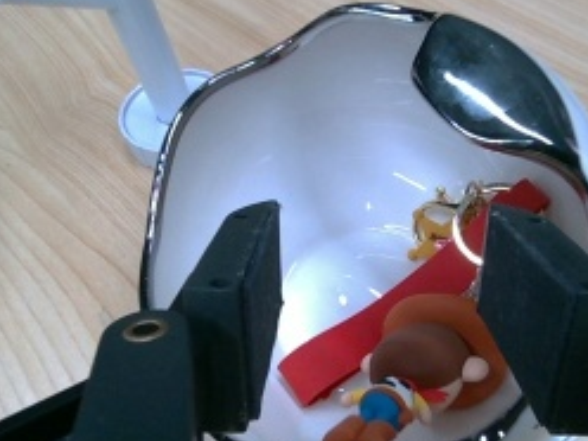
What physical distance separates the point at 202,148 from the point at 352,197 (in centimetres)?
5.6

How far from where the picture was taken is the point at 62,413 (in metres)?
0.071

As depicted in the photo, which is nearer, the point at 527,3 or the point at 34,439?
the point at 34,439

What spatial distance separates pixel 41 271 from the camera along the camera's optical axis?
0.247 m

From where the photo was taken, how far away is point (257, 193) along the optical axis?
7.20 inches

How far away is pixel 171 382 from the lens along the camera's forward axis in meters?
0.061

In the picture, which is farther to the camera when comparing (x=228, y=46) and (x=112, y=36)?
(x=112, y=36)

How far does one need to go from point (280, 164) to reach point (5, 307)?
14.8cm

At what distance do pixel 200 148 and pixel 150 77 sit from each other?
3.66 inches

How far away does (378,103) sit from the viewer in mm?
169

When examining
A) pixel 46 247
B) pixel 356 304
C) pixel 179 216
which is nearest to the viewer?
pixel 179 216

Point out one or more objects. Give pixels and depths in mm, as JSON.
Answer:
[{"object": "red strap", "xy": [344, 354], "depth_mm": 177}, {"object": "white bowl", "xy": [314, 143], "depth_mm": 180}]

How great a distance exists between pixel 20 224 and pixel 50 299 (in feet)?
0.164

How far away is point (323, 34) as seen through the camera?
0.157 metres

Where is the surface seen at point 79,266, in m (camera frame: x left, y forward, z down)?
(0.097, 0.245, 0.021)

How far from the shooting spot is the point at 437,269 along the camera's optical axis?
0.173 m

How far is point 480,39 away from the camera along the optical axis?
11.4 centimetres

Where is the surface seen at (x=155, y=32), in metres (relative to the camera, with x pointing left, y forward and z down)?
(0.058, 0.225, -0.080)
